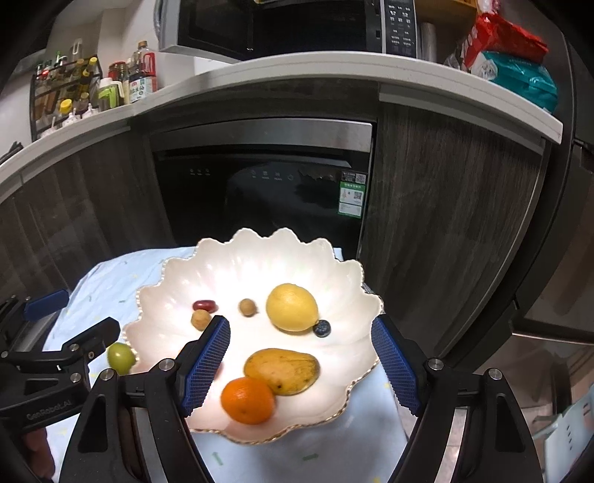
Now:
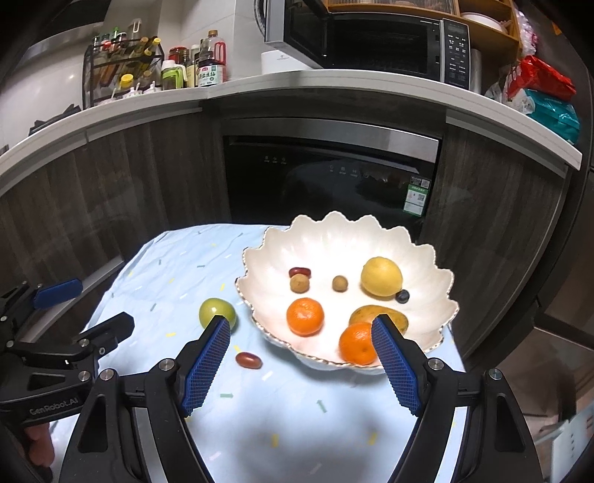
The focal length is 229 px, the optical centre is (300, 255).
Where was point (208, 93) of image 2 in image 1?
[134, 110]
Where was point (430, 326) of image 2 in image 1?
[347, 375]
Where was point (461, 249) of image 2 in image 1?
[416, 250]
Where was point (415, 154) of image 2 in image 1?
[344, 145]
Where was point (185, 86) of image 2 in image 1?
[119, 103]
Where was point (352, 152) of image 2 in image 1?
[274, 152]
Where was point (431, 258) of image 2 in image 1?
[357, 278]
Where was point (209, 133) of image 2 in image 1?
[141, 151]
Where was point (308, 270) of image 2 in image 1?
[212, 302]
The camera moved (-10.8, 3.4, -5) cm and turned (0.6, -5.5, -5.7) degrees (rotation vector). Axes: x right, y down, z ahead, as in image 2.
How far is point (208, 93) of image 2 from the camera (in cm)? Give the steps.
In image 1: (134, 110)
Lens distortion: too large to triangulate
Depth ~ 51.0 cm
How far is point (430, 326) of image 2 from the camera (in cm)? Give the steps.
In image 1: (347, 375)
Lens distortion: too large to triangulate
Depth ~ 23.5 cm
